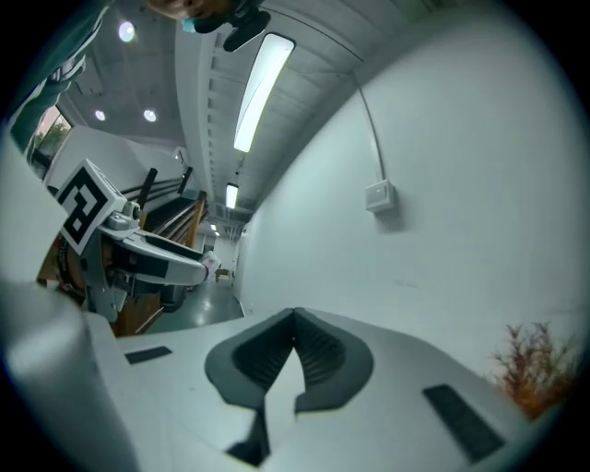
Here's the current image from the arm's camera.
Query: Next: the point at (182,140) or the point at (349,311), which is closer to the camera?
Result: the point at (349,311)
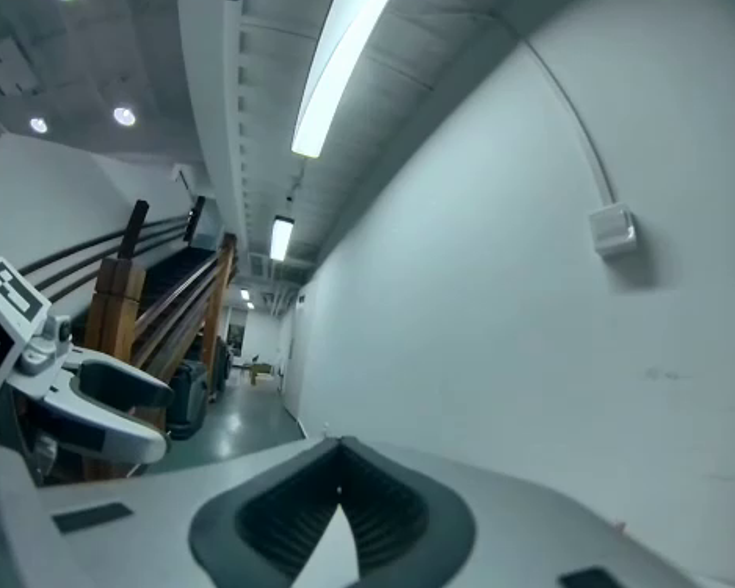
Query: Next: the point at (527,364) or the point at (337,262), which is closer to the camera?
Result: the point at (527,364)
